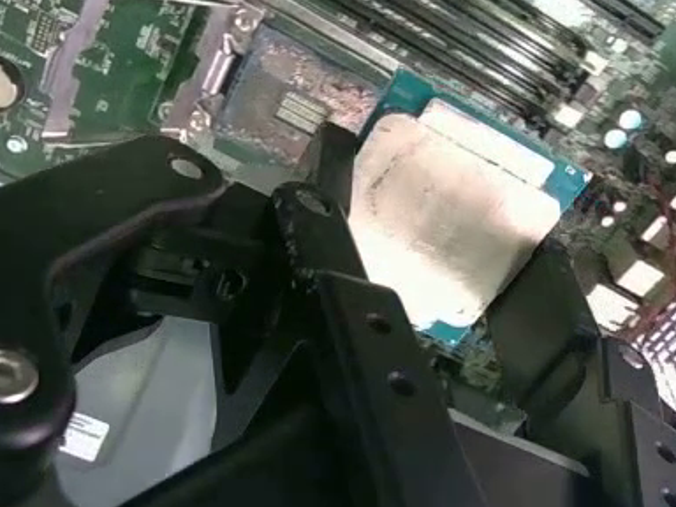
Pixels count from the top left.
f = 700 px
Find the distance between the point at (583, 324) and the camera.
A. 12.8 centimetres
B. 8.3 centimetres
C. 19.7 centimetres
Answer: A
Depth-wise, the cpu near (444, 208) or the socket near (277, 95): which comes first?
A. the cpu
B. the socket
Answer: A
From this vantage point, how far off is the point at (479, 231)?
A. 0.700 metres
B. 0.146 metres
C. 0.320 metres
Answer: B
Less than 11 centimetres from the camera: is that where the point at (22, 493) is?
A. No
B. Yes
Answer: B
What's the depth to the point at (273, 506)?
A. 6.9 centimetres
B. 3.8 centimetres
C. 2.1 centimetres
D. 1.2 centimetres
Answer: A
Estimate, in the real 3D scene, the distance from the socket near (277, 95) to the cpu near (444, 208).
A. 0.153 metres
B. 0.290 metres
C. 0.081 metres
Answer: A
